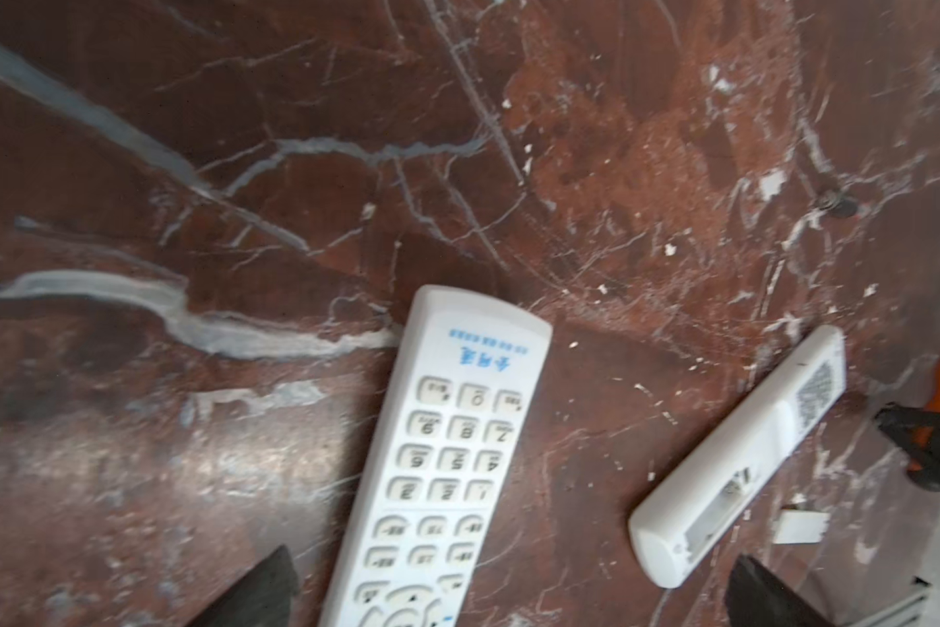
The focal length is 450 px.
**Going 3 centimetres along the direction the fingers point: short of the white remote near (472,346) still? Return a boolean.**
true

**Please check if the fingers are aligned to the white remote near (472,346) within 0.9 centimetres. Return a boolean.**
false

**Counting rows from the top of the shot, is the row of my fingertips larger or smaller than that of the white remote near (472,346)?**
larger

